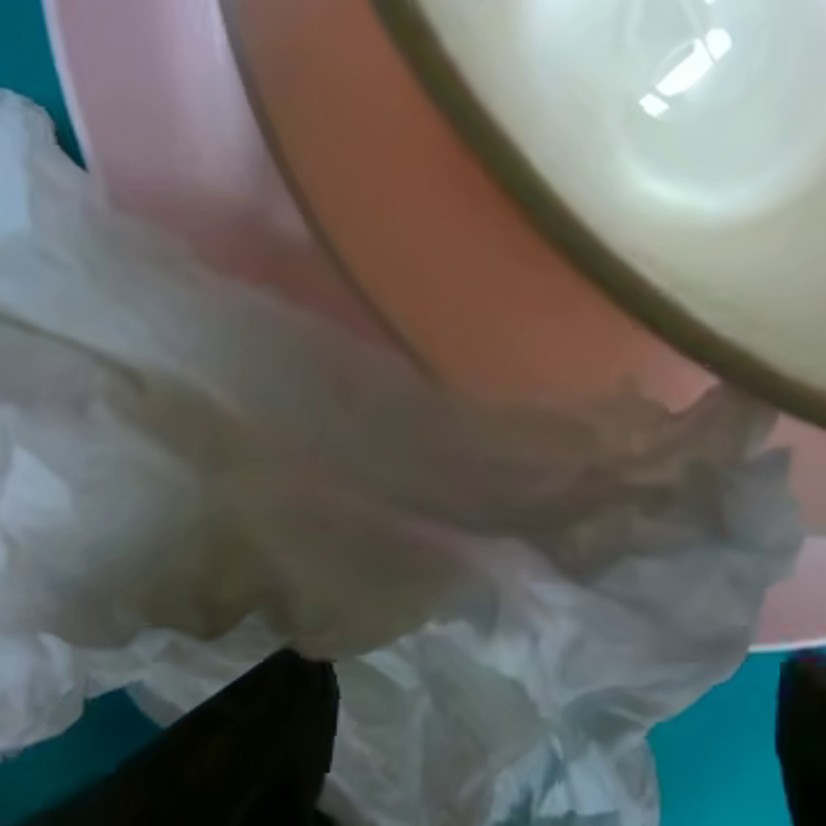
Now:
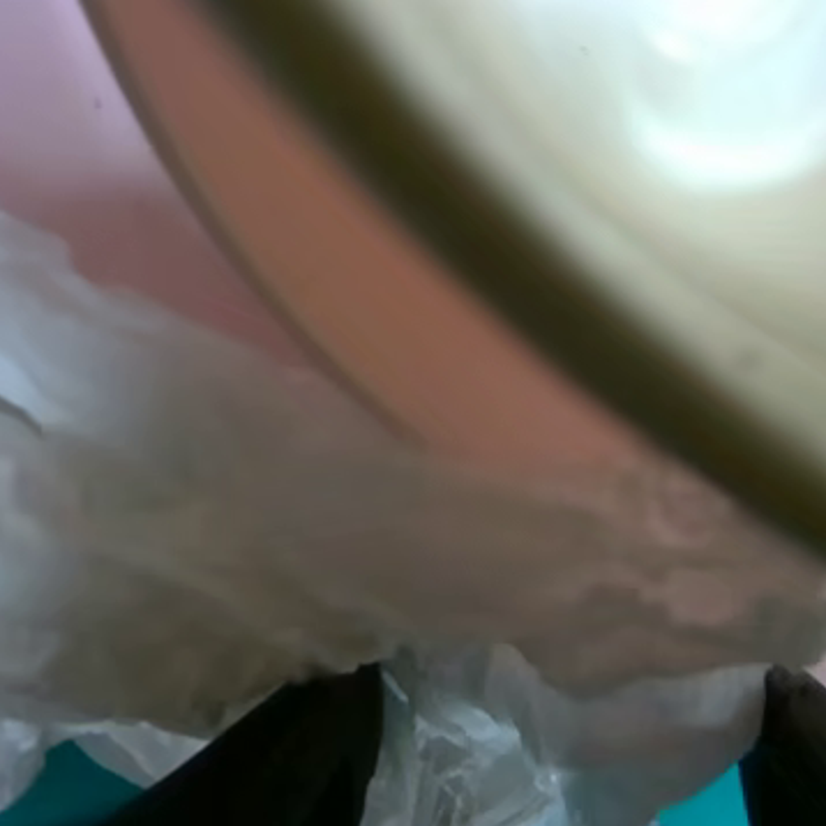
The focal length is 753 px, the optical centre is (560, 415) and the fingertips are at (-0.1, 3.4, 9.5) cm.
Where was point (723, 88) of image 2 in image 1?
[696, 141]
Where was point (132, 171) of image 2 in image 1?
[245, 196]
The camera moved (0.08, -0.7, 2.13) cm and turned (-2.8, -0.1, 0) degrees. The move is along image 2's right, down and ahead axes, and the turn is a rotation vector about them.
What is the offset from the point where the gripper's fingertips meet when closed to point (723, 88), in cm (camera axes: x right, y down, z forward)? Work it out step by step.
In image 1: (696, 141)
Lens distortion: small
With the camera's turn undone = (696, 141) rotated by (2.8, 0.1, 0) degrees = (700, 98)
Parallax in x = 700 - 723 = -23 px
Pixels from centre = 700 - 560 = 140 px
Depth = (focal length * move right - pixels from centre * move ahead) / parallax = (753 * 0.08 - 140 * 2.13) / (-23) = (60.24 - 298.2) / (-23) = -237.96 / (-23) = 10.3 cm
Right of the camera = (x - centre x) * depth / focal length = (723 - 560) * 10.3 / 753 = 2.2 cm
Down from the camera = (y - centre y) * depth / focal length = (88 - 415) * 10.3 / 753 = -4.5 cm
From the fingertips = (right, down, depth) - fingertips = (2.2, -4.5, 10.3) - (-0.1, 3.4, 9.5) = (2.3, -7.9, 0.8) cm
Would the fingertips close on that exact spot? no
